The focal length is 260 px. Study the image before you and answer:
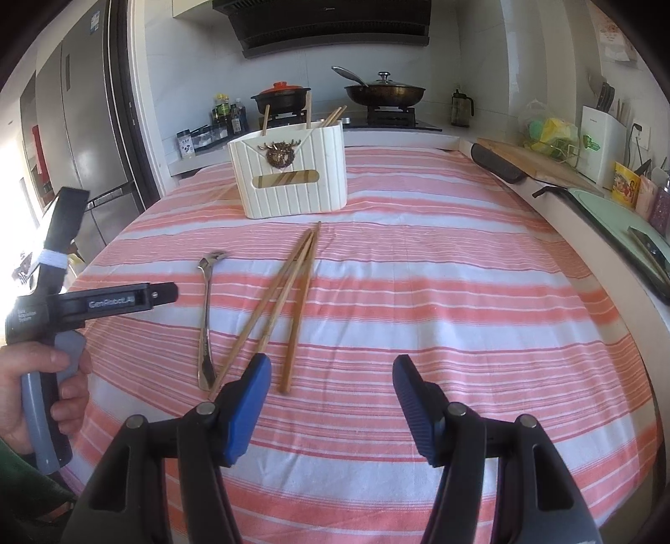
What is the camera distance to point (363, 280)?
0.805ft

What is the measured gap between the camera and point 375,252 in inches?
10.94

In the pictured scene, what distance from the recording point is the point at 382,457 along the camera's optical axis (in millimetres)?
125

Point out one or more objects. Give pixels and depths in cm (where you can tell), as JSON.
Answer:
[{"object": "spoon", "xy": [207, 309], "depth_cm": 23.2}, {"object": "white ribbed utensil holder", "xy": [289, 176], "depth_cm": 32.7}, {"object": "cutting board", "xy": [540, 162]}, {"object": "pot", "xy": [281, 98], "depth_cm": 79.0}, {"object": "fridge", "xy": [83, 146]}, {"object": "chopsticks", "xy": [289, 288], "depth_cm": 24.2}]

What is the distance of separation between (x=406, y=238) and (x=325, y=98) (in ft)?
3.83

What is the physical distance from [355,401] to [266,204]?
0.994 ft

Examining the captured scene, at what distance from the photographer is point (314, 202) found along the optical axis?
35.1 cm

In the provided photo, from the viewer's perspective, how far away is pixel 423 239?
0.29 m

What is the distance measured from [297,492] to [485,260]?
0.28m

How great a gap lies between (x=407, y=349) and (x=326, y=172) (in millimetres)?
252

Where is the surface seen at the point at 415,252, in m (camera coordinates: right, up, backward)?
(0.093, 0.040, -0.270)

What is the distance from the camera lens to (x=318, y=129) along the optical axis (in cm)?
28.0

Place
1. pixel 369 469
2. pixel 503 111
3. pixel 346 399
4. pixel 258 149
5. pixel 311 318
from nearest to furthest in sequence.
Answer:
pixel 369 469 → pixel 346 399 → pixel 311 318 → pixel 258 149 → pixel 503 111

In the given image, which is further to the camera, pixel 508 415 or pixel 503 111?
pixel 503 111

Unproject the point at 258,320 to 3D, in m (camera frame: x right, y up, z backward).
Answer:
(-0.062, -0.027, -0.217)

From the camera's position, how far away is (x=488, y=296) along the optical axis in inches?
8.31

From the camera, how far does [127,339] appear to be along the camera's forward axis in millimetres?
207
